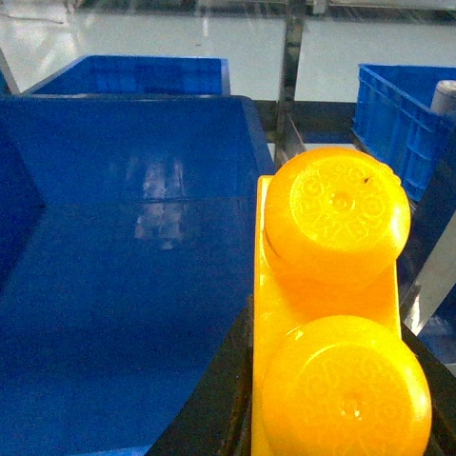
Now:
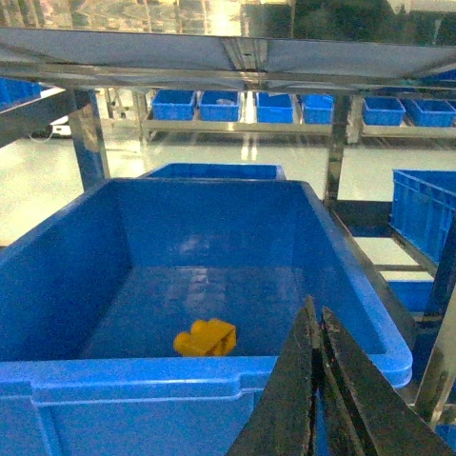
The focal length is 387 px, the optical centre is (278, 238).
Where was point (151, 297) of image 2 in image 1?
[70, 247]
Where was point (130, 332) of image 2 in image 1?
[44, 297]
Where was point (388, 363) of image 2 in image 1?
hidden
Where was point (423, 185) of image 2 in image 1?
[391, 89]
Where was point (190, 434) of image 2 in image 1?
out of view
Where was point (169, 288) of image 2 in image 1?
[92, 234]
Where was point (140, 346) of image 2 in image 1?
[56, 317]
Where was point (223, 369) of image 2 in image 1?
out of view
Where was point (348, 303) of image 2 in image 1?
hidden
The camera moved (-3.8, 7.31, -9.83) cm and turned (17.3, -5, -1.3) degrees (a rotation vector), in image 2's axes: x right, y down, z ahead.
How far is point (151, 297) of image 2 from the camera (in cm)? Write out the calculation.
Same point in image 1: (70, 247)
Lens distortion: small
Without the rotation = (70, 247) rotated by (-17.3, 5, 1.3) degrees = (101, 361)
Disparity in y = 361 − 297 = 64 px
Pixels from centre = 361 − 238 = 123 px
Depth = (focal length × move down − pixels from centre × move ahead) / disparity = (387 × 7.31 − 123 × (-9.83)) / 64 = (2828.97 − (-1209.09)) / 64 = 4038.06 / 64 = 63.1 cm
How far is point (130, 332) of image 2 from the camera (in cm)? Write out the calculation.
Same point in image 1: (44, 297)
Lens distortion: small
Without the rotation = (44, 297) rotated by (-17.3, 5, 1.3) degrees = (66, 415)
Disparity in y = 415 − 332 = 83 px
Pixels from centre = 415 − 238 = 177 px
Depth = (focal length × move down − pixels from centre × move ahead) / disparity = (387 × 7.31 − 177 × (-9.83)) / 83 = (2828.97 − (-1739.91)) / 83 = 4568.88 / 83 = 55.0 cm
